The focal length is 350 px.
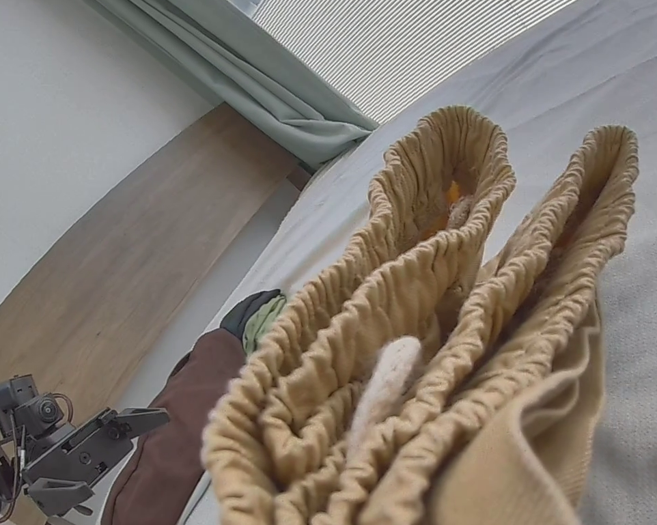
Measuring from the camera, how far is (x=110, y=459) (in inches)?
10.69

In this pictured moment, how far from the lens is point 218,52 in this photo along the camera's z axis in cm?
114.8

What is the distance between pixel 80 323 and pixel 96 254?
0.20 metres

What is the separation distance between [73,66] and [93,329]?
97.2 cm

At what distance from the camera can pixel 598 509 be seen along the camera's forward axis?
0.321ft

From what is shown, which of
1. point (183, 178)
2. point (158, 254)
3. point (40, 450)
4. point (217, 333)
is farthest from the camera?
point (183, 178)

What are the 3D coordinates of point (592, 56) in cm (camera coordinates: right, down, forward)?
(35.3, -29.5, 38.0)

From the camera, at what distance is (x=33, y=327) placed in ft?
2.38

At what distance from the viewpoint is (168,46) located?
45.48 inches

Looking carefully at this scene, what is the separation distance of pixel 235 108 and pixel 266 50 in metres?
0.24

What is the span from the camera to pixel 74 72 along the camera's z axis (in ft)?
3.44

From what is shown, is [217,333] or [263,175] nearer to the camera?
[217,333]

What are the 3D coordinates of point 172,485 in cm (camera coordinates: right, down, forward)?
(-19.8, 26.8, 36.3)

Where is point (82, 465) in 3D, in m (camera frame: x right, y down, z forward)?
(-0.226, 0.174, 0.249)

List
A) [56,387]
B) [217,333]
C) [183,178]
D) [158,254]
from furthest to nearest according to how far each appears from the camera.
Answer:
[183,178] > [158,254] > [56,387] > [217,333]

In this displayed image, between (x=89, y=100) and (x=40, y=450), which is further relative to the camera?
(x=89, y=100)

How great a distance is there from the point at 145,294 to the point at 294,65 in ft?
2.89

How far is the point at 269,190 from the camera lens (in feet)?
4.27

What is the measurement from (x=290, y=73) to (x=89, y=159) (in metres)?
0.71

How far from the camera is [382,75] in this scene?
1139mm

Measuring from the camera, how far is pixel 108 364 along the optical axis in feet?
2.62

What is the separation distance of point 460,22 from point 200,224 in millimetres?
1011

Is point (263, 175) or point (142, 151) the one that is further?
point (263, 175)
